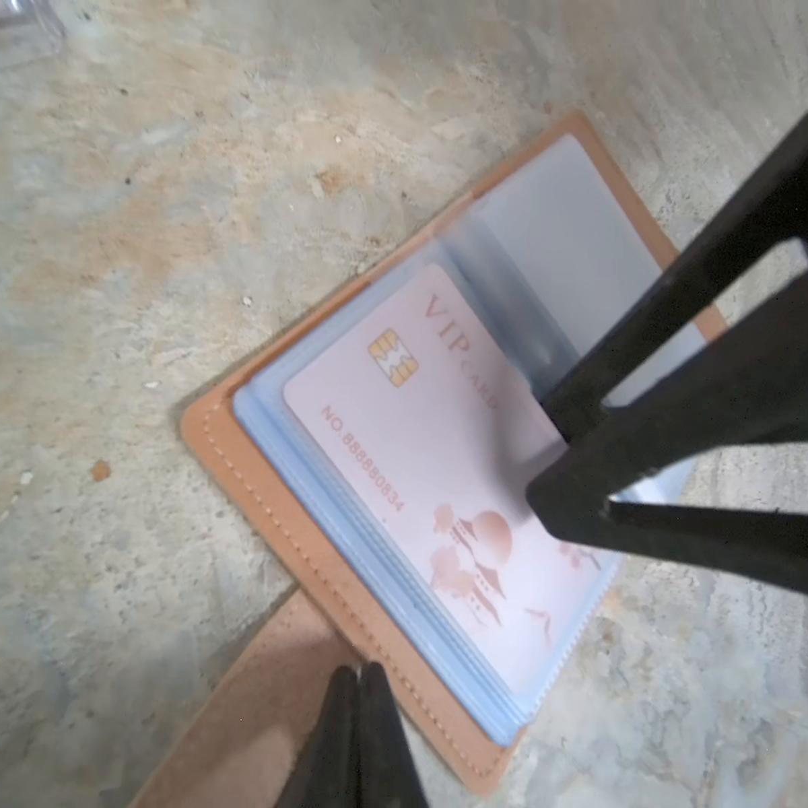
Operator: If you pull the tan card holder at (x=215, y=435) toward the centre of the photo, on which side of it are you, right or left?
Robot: right
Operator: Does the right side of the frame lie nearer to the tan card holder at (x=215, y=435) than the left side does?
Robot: no
